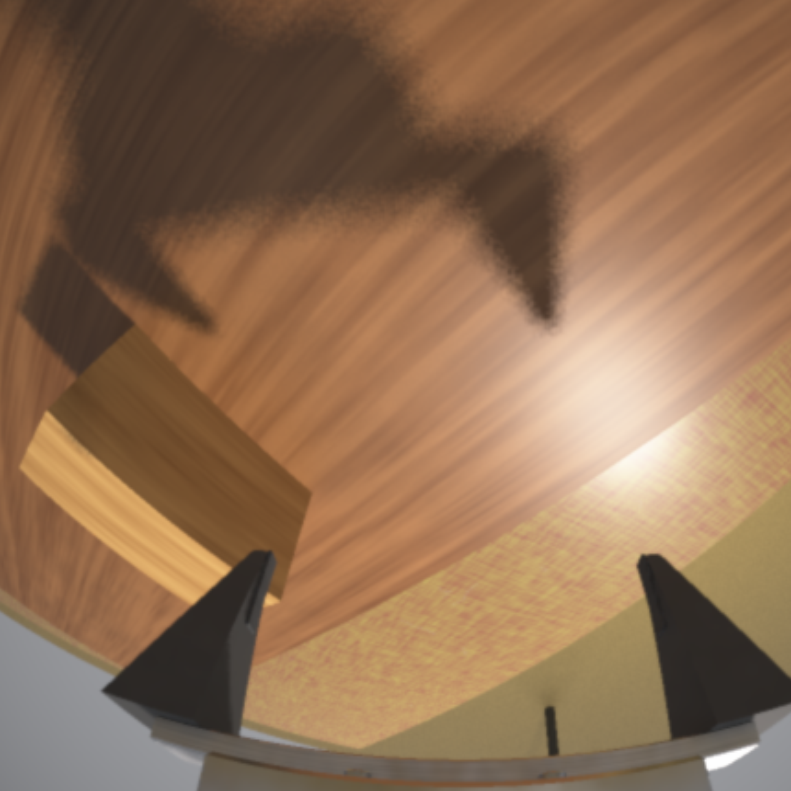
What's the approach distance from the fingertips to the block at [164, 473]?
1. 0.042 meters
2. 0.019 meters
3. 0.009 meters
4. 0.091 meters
2
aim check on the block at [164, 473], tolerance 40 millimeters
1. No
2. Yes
1
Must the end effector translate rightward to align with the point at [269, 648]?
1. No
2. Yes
1
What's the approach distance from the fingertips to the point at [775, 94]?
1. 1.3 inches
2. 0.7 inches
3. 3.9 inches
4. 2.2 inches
4
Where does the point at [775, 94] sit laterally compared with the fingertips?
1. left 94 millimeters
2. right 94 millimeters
2
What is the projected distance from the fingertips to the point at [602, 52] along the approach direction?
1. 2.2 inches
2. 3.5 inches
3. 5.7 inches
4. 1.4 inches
1
